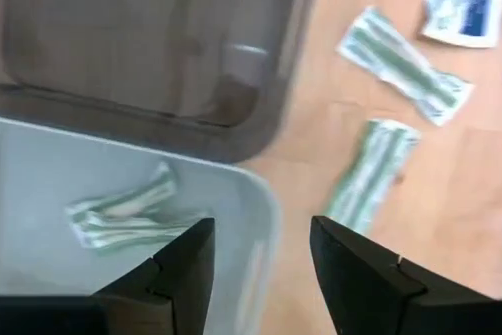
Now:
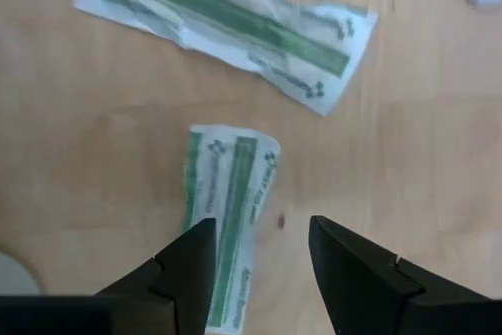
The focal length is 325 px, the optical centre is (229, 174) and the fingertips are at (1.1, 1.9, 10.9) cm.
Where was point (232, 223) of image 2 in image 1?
[378, 171]
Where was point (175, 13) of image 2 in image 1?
[382, 63]
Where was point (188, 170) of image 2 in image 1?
[363, 140]
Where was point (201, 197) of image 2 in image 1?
[367, 155]
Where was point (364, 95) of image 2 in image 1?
[460, 121]
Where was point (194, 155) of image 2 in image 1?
[370, 133]
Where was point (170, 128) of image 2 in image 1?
[362, 116]
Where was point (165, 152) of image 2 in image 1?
[354, 128]
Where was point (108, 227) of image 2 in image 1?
[309, 163]
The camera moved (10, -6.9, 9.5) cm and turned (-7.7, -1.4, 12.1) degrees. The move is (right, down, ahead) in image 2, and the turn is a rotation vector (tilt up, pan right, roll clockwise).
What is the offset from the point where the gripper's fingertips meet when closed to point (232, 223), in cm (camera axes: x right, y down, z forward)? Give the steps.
In image 1: (378, 171)
Lens distortion: small
Without the rotation = (378, 171) rotated by (7.7, 1.4, -12.1) degrees = (382, 94)
Disparity in x = 382 - 232 = 150 px
Pixels from centre = 382 - 229 = 153 px
Depth = (focal length · move right - pixels from centre · move ahead) / disparity = (325 · 10 - 153 · 9.5) / 150 = (3250 - 1453.5) / 150 = 1796.5 / 150 = 12.0 cm
Right of the camera = (x - centre x) · depth / focal length = (232 - 229) · 12.0 / 325 = 0.1 cm
Down from the camera = (y - centre y) · depth / focal length = (223 - 174) · 12.0 / 325 = 1.8 cm
From the fingertips = (right, down, depth) - fingertips = (0.1, 1.8, 12.0) - (1.1, 1.9, 10.9) = (-1.0, -0.1, 1.1) cm
If I closed now, would that point be between the fingertips? maybe
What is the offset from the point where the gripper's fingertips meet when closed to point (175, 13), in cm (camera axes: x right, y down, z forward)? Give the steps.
In image 1: (382, 63)
Lens distortion: small
Without the rotation = (382, 63) rotated by (7.7, 1.4, -12.1) degrees = (368, -24)
Disparity in x = 368 - 175 = 193 px
Pixels from centre = 368 - 229 = 139 px
Depth = (focal length · move right - pixels from centre · move ahead) / disparity = (325 · 10 - 139 · 9.5) / 193 = (3250 - 1320.5) / 193 = 1929.5 / 193 = 10.0 cm
Right of the camera = (x - centre x) · depth / focal length = (175 - 229) · 10.0 / 325 = -1.7 cm
Down from the camera = (y - centre y) · depth / focal length = (13 - 174) · 10.0 / 325 = -5.0 cm
From the fingertips = (right, down, depth) - fingertips = (-1.7, -5.0, 10.0) - (1.1, 1.9, 10.9) = (-2.8, -6.9, -0.9) cm
If I closed now, would that point be between the fingertips? no
